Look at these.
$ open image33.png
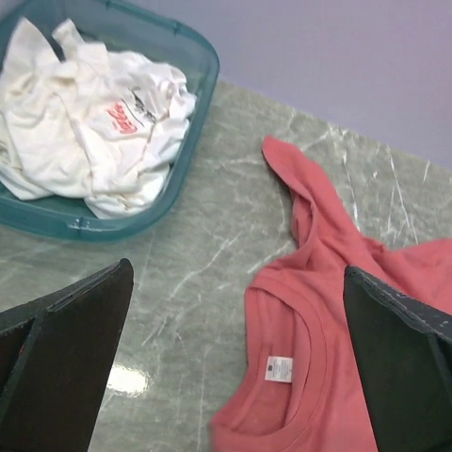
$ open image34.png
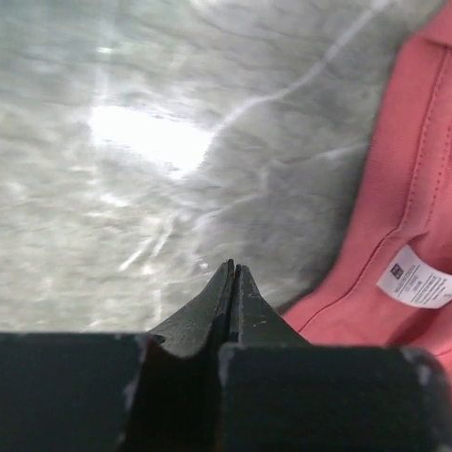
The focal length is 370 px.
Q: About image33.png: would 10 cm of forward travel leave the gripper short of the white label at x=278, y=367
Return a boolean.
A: False
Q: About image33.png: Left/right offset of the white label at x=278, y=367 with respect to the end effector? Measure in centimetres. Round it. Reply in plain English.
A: 4 cm right to line up with the white label at x=278, y=367.
